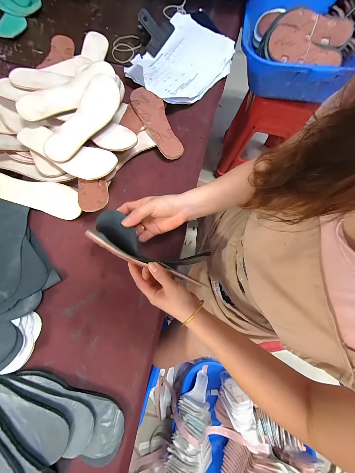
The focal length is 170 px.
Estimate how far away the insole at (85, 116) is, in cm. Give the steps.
Edges: (115, 81), (55, 162)
Real span: about 23.0 cm
Span in pixels = sqrt((115 - 55)^2 + (162 - 81)^2) = 101 px
Depth = focal length * real span / span in pixels = 170 * 23.0 / 101 = 38.7 cm
